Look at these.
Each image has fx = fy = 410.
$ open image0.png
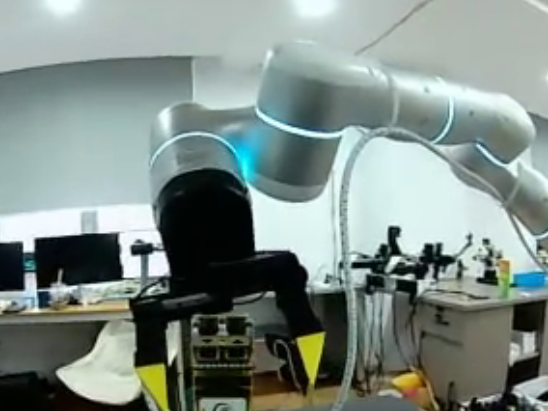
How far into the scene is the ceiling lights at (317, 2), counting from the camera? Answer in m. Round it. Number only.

2.4

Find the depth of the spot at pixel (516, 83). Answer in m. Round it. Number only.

3.4

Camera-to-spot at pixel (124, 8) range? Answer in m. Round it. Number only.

2.3

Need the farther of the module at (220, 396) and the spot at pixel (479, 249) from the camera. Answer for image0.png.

spot at pixel (479, 249)

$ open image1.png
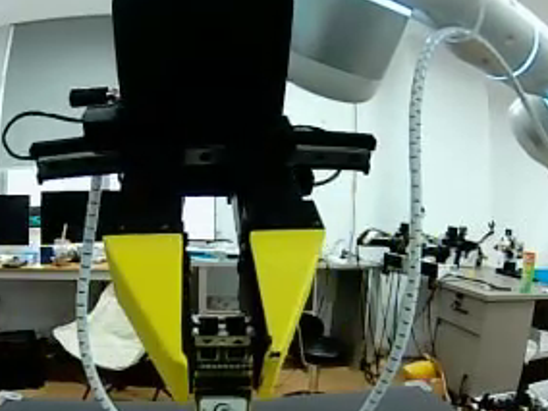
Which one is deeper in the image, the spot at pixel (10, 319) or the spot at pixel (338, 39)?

spot at pixel (10, 319)

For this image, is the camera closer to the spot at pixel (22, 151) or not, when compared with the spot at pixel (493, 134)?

yes

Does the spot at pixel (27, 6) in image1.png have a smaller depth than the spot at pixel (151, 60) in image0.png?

yes

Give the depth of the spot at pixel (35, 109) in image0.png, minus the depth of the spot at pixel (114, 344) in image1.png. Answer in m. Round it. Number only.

1.2

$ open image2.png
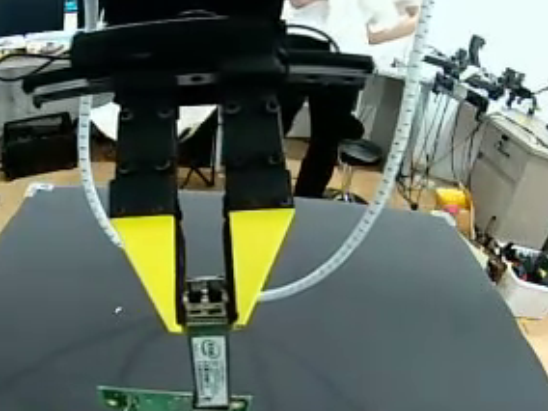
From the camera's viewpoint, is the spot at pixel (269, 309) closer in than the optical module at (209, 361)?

no

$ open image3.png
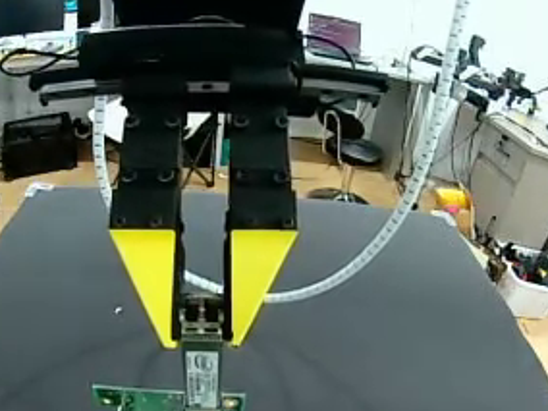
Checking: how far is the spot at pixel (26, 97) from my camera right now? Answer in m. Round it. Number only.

2.6

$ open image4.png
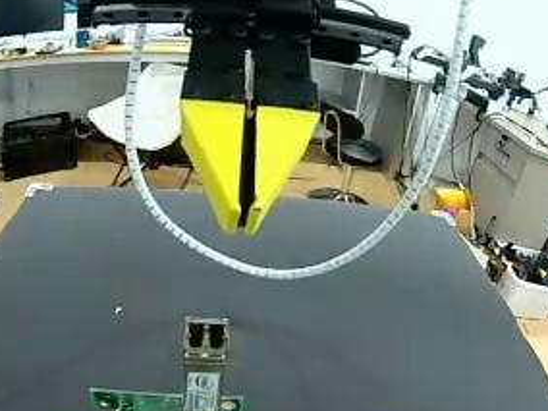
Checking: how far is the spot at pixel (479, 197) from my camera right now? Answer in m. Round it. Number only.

1.9

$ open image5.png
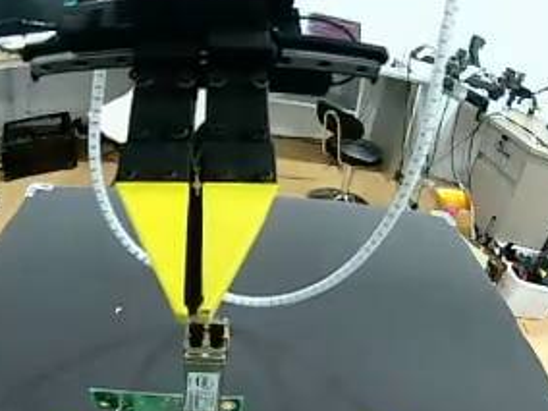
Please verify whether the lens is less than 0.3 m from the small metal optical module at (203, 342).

yes

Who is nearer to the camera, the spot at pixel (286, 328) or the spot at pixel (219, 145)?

spot at pixel (219, 145)

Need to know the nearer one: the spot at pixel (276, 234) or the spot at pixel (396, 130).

spot at pixel (276, 234)

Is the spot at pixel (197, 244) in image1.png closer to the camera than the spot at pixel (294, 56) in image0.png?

no

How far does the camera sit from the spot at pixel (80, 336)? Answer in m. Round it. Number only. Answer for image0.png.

2.6

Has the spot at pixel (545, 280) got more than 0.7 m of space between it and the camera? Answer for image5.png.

yes

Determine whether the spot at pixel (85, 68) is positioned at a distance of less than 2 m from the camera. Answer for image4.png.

no

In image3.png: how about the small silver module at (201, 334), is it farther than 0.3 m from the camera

no

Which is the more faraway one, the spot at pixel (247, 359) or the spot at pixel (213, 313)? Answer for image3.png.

spot at pixel (247, 359)

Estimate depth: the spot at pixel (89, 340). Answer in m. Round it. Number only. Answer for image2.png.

0.3

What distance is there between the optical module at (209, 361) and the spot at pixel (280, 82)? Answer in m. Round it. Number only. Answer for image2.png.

0.1

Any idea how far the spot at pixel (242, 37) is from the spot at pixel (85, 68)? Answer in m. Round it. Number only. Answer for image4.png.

2.9

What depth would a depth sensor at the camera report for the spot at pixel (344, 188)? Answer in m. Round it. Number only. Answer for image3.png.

2.5

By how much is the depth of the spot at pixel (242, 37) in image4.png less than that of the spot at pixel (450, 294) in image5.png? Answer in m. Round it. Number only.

0.3

